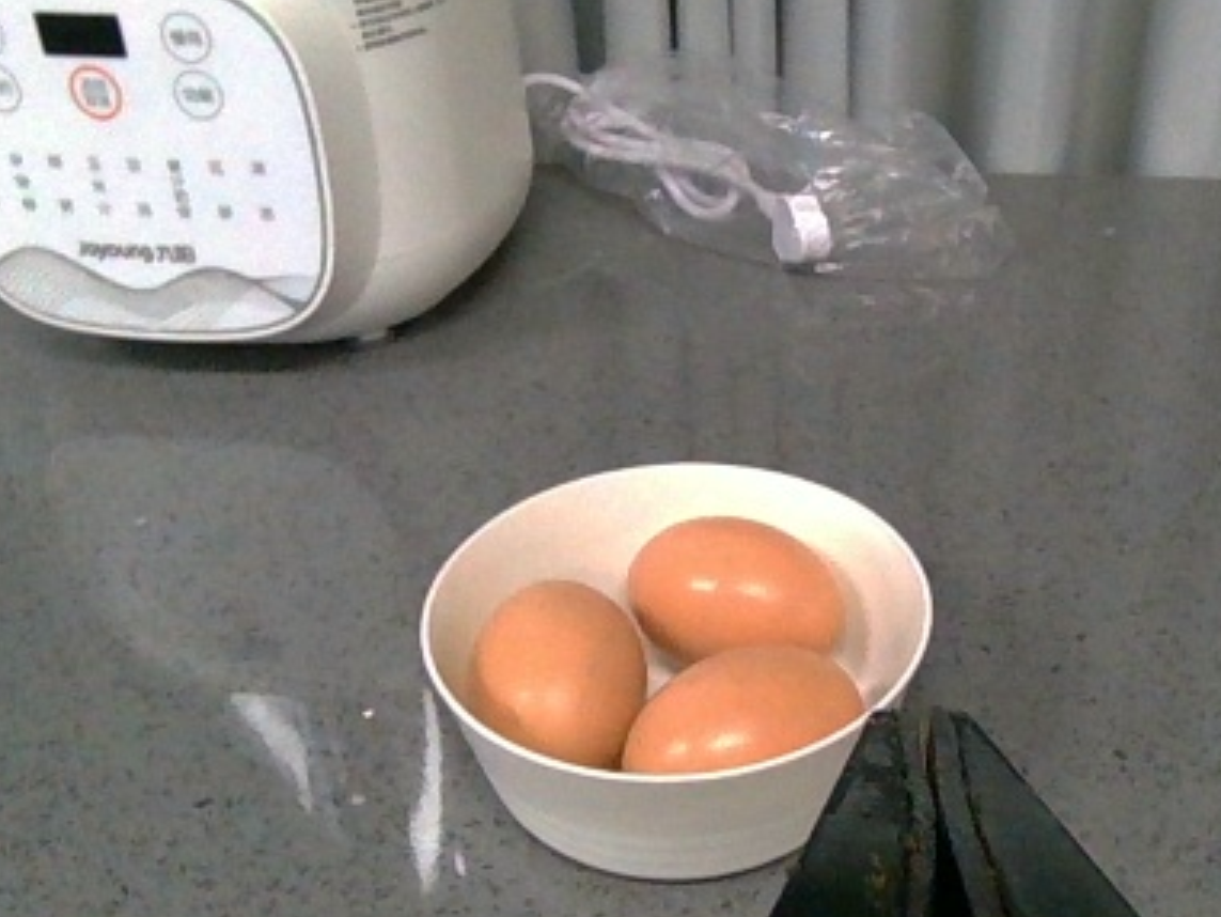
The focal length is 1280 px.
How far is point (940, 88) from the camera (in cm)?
71.8
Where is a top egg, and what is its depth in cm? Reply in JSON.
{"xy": [722, 581], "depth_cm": 32.2}
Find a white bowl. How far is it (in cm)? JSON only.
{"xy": [623, 822], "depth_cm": 26.4}
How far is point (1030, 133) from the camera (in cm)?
71.5
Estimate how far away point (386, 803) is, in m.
0.309
